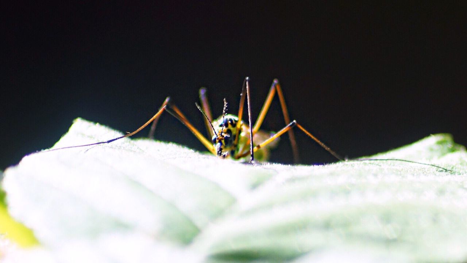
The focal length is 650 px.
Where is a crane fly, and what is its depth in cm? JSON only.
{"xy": [238, 130], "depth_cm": 5.8}
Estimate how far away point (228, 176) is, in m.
0.03
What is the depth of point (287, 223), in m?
0.03
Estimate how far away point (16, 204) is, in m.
0.03
